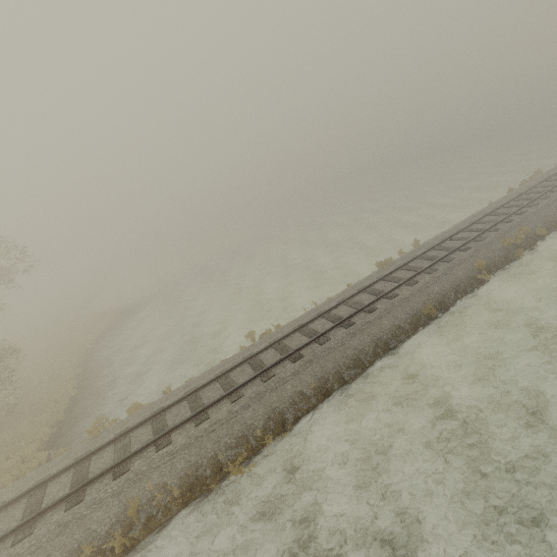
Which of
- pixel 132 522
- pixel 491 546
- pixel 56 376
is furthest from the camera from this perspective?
pixel 56 376

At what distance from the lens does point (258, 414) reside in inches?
438

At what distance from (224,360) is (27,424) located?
426 inches

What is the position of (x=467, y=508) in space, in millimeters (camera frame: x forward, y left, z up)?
(7233, -4343, -5268)

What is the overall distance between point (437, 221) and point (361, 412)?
859 inches

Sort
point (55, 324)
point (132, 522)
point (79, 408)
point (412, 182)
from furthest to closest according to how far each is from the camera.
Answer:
point (412, 182), point (55, 324), point (79, 408), point (132, 522)

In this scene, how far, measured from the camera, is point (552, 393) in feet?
29.6

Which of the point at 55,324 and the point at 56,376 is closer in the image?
the point at 56,376

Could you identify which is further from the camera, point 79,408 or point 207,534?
point 79,408

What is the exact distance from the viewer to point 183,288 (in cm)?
3482

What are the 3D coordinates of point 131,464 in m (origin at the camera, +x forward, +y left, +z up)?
(10.93, 4.90, -6.18)

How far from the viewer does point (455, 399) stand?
10.1 metres

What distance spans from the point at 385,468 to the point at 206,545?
514 cm

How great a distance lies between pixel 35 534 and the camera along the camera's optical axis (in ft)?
31.7

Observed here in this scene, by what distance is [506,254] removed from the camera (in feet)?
50.9

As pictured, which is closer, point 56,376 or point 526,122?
point 56,376

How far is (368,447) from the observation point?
31.3 ft

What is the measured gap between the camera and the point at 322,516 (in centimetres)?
821

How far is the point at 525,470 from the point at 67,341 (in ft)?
105

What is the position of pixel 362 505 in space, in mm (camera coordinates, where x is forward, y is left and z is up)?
(8105, -2161, -5750)

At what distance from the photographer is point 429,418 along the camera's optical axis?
9.72 m

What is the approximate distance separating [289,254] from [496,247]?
20.2 m

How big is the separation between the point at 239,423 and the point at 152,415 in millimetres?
3957
